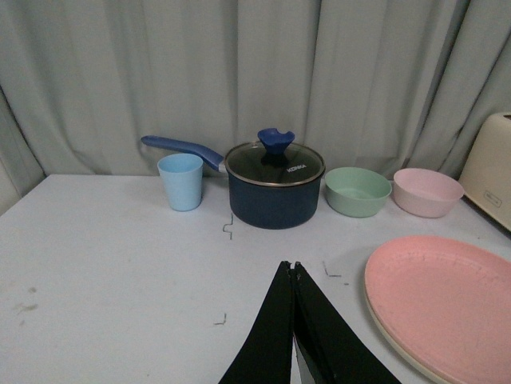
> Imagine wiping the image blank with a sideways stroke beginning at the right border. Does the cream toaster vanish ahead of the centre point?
yes
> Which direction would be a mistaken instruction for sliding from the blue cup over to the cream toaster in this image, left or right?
left
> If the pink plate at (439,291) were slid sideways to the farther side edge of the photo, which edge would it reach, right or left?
left
